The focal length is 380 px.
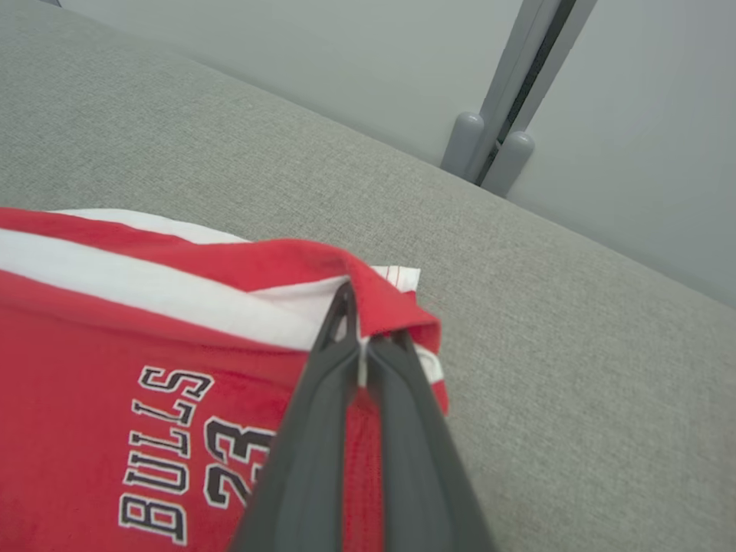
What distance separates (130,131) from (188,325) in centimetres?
17.9

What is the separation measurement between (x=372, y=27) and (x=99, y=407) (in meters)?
0.505

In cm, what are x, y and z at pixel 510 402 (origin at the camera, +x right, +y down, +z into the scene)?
(6.8, 6.0, 18.0)

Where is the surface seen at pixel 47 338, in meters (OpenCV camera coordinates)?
(-0.131, 0.026, 0.149)

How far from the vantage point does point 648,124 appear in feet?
1.304

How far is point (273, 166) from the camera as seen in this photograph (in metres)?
0.247

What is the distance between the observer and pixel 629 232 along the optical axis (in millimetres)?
502

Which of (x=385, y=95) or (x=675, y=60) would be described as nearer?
(x=675, y=60)

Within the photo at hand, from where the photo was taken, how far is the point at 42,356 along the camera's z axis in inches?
5.76

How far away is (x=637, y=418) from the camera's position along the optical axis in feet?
0.609

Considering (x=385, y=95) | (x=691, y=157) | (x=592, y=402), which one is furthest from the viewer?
(x=385, y=95)

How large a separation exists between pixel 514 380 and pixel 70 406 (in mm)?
191

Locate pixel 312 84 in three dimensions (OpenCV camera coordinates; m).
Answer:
(-0.089, -0.304, 0.587)

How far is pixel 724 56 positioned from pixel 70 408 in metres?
0.535

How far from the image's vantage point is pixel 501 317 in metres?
0.206

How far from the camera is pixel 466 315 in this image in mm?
203

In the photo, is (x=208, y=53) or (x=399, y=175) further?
(x=208, y=53)

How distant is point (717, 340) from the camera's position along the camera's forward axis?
0.226m

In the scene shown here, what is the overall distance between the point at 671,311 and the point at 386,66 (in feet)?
1.440

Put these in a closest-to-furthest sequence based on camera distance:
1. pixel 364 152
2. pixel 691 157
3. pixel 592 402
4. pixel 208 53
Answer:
pixel 592 402 < pixel 364 152 < pixel 691 157 < pixel 208 53

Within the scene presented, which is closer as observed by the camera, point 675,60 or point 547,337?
point 547,337

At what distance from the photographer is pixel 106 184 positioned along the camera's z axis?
8.62 inches

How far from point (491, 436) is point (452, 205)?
14.7 centimetres
